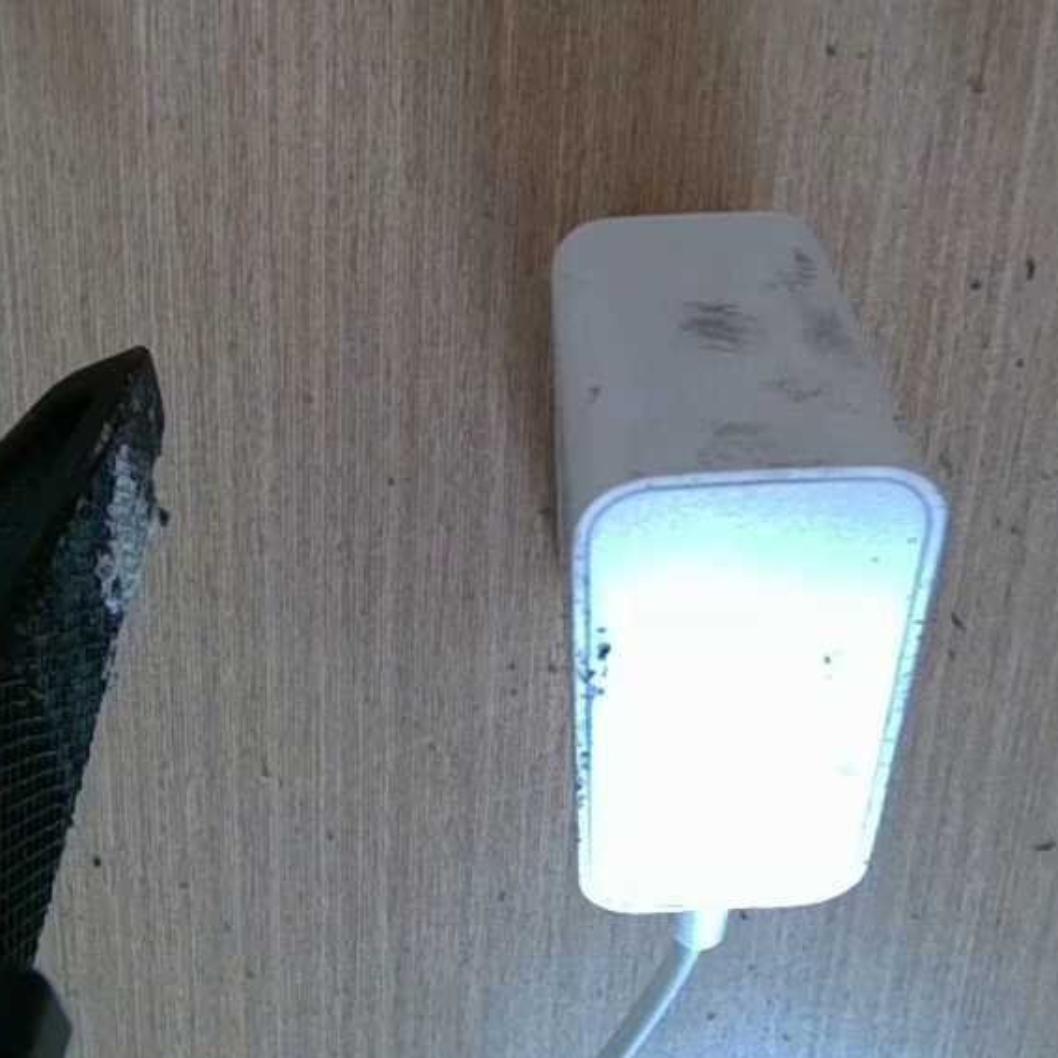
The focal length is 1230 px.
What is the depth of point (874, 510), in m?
0.091
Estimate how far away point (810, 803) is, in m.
0.105
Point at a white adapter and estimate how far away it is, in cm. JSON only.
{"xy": [754, 519], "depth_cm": 9.1}
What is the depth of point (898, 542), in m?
0.092
